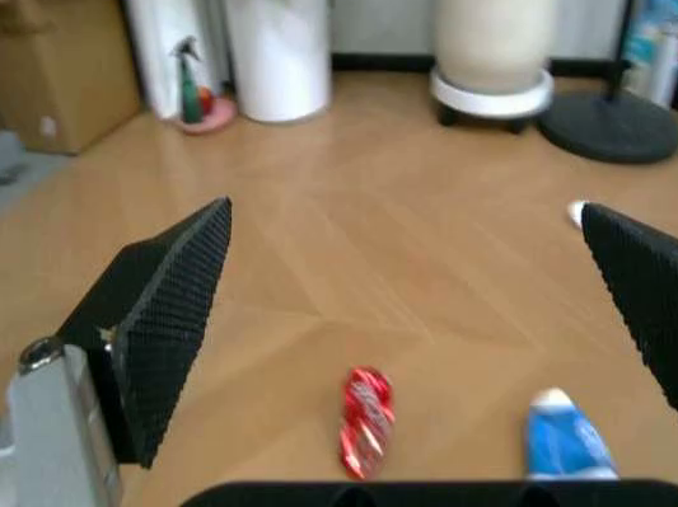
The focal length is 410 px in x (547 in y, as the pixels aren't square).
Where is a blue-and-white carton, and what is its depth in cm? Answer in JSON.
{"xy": [567, 441], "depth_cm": 54.6}
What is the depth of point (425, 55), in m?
1.78
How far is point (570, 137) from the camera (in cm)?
120.4
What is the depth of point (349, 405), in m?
0.59
